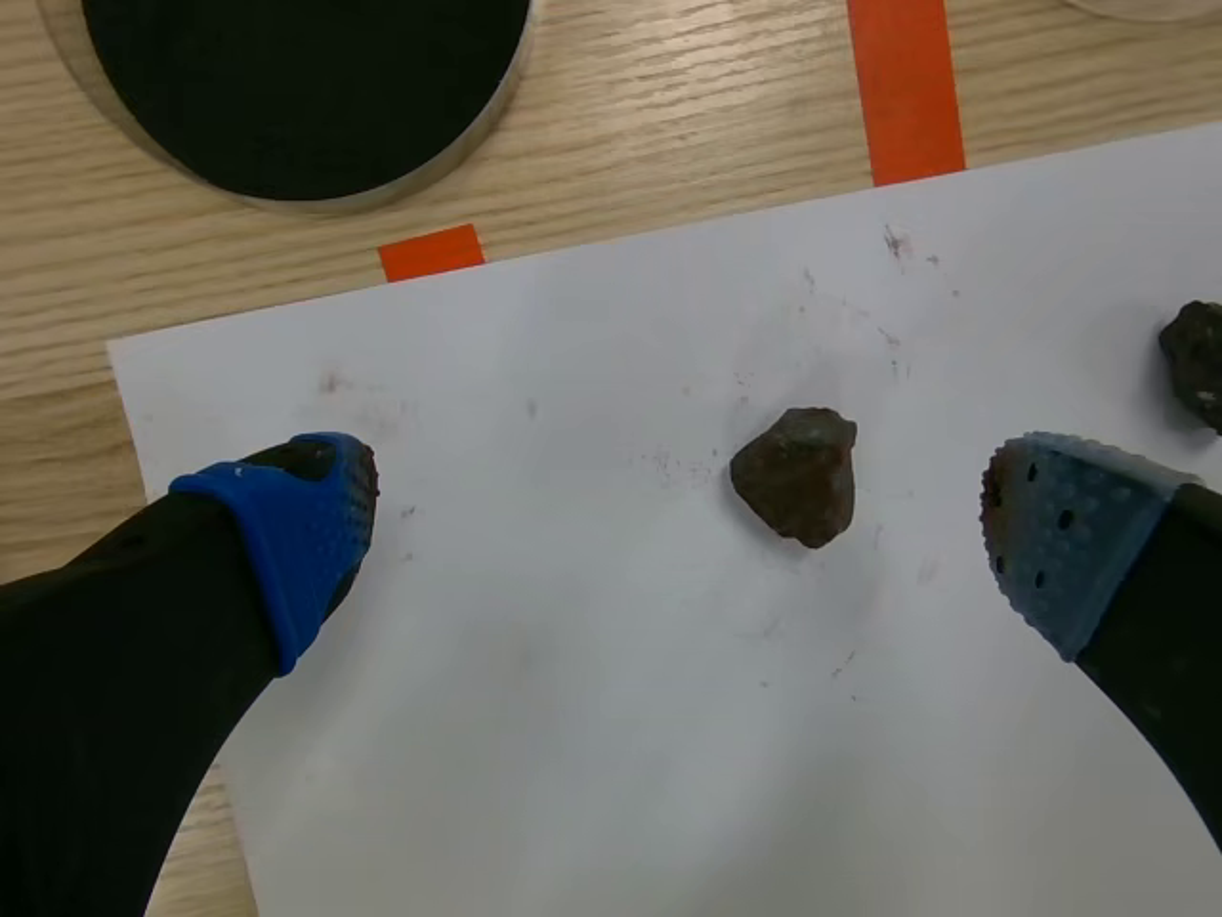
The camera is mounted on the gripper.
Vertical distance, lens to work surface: 6.2 in
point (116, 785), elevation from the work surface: 3.7 in
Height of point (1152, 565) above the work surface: 3.3 in
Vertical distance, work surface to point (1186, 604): 3.5 in
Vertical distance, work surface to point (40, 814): 4.0 in
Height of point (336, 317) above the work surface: 0.0 in
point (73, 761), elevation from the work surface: 3.9 in
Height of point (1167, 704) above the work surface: 3.4 in
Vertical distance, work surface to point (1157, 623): 3.4 in
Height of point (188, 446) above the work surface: 0.0 in
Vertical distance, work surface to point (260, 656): 2.8 in
